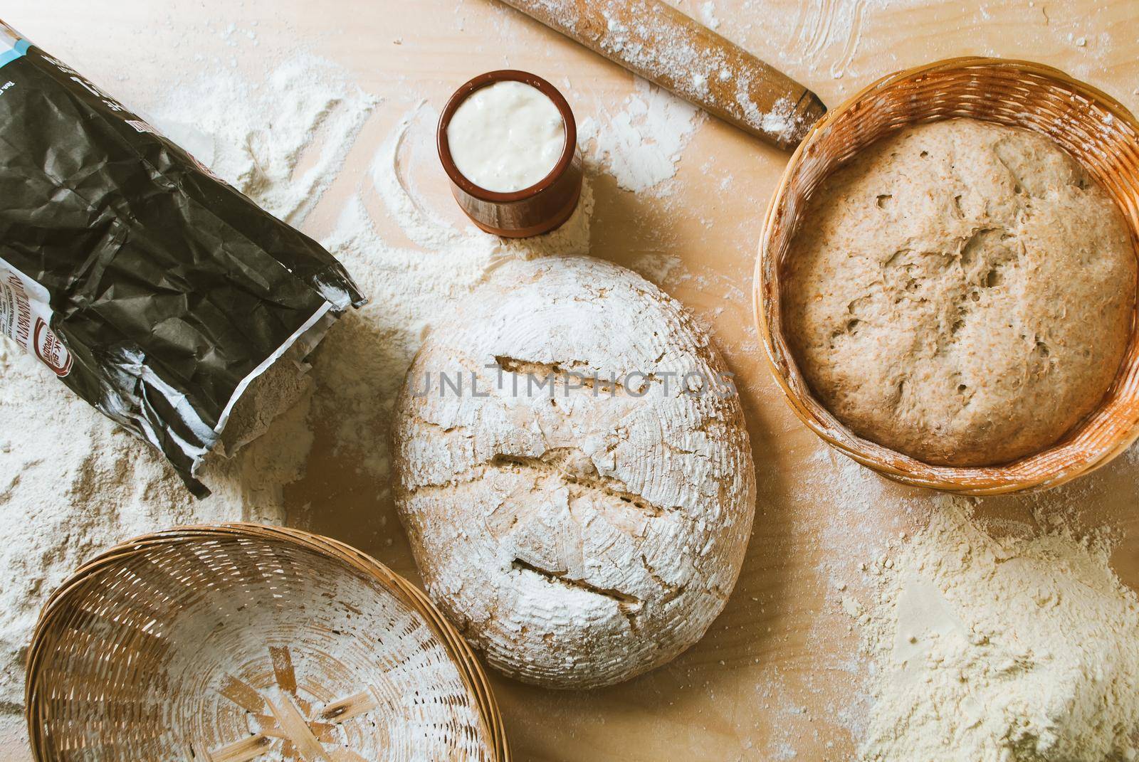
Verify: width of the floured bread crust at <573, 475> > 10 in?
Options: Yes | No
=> No
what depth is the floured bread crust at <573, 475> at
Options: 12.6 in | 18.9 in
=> 18.9 in
